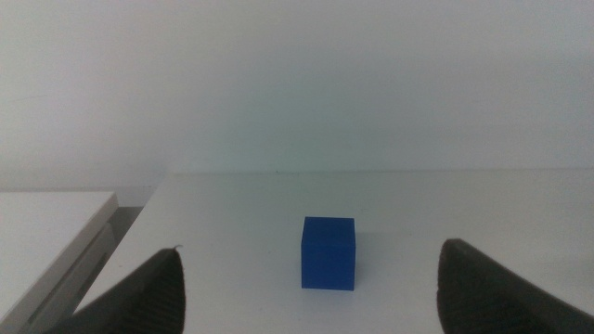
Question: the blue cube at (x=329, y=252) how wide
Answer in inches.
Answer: 2.0in

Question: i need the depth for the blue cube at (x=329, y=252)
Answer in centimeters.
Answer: 38.4cm

